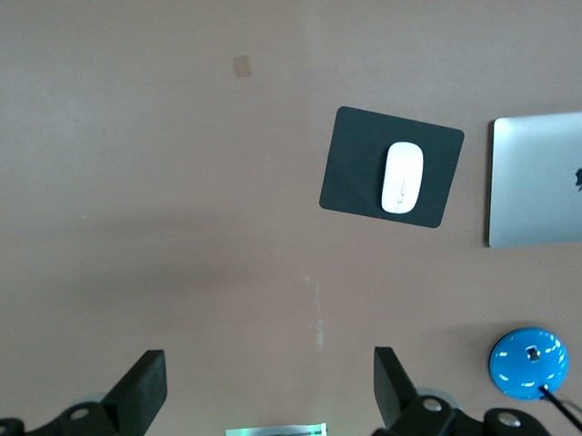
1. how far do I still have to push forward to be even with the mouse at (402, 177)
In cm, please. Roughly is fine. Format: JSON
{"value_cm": 40}
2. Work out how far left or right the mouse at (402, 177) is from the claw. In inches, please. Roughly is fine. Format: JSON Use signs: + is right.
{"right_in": 7}
